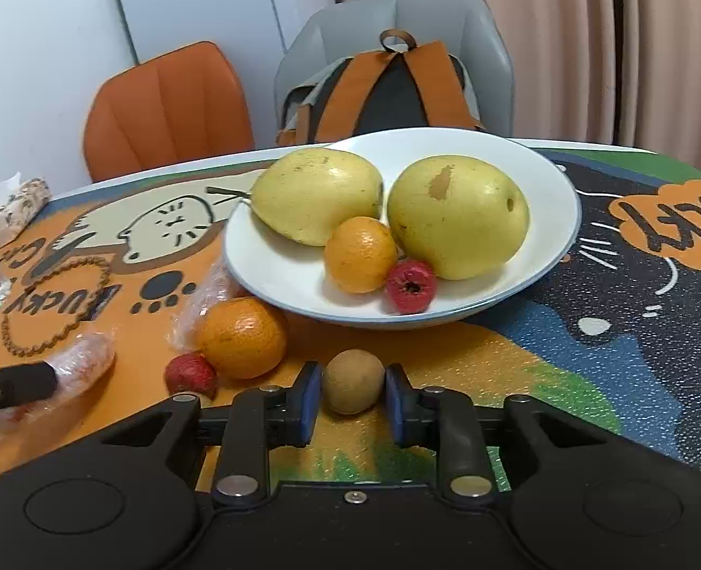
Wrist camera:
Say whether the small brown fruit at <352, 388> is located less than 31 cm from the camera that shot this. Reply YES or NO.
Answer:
YES.
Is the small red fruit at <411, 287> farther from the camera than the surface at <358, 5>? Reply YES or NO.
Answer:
NO.
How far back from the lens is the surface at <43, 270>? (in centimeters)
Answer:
About 34.0 cm.
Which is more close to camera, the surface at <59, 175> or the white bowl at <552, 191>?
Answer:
The white bowl at <552, 191>.
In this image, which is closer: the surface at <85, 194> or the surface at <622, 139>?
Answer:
The surface at <85, 194>.
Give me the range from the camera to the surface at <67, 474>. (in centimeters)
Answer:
About 5.0 cm.
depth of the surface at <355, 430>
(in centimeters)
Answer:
About 15.7 cm.
